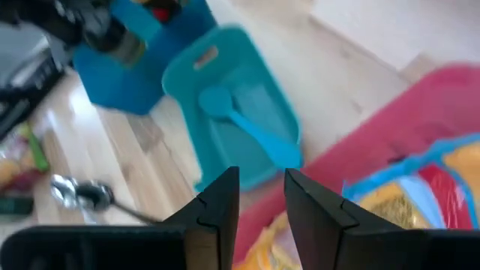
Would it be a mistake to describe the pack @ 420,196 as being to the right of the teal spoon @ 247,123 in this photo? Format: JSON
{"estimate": "no"}
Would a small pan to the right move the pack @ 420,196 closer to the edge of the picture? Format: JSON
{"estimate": "no"}
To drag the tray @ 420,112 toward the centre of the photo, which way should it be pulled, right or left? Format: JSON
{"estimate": "left"}
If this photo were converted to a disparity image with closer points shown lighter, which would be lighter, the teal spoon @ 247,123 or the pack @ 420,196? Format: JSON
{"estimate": "the pack"}
